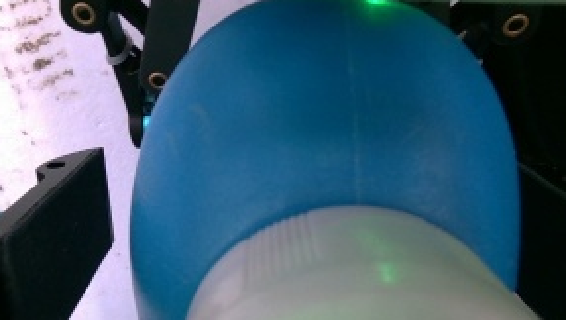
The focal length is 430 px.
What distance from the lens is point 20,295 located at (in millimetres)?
68

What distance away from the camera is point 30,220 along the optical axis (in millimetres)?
70

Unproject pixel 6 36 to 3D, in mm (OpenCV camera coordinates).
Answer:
(-158, -71, 233)

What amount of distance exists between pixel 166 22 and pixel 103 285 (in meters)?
0.237

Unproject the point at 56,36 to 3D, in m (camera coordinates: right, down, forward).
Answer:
(-0.130, -0.071, 0.234)

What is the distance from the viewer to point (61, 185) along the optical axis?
0.081 meters

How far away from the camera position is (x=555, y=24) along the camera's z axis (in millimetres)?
335

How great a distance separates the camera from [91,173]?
0.093 m

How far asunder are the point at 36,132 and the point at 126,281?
0.113 metres

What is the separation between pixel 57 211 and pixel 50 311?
19 mm

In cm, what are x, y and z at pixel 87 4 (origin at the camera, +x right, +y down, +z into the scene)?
(-4.6, -3.6, 9.6)

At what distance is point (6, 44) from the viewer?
23.4 centimetres

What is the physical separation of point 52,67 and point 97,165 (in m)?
0.178

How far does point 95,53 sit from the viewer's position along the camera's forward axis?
238 mm

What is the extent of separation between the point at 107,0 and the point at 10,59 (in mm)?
184

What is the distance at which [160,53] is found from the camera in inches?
3.99

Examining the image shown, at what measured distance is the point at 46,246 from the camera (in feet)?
0.247
